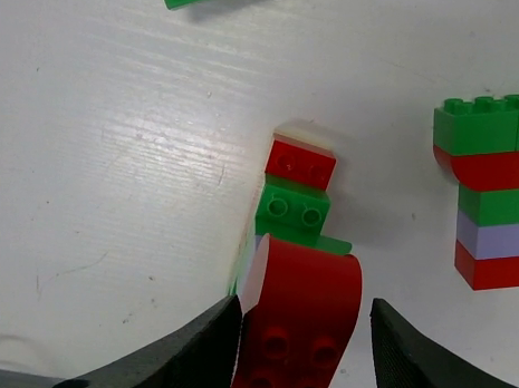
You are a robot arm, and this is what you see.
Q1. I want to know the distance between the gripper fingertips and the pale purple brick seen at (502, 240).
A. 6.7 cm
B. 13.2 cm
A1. B

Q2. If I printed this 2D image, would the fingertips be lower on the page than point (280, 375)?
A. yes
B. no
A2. B

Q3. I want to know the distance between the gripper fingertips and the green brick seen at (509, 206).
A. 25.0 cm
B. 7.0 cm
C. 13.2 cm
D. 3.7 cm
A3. C

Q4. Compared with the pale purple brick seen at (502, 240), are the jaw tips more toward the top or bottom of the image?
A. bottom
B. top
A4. A

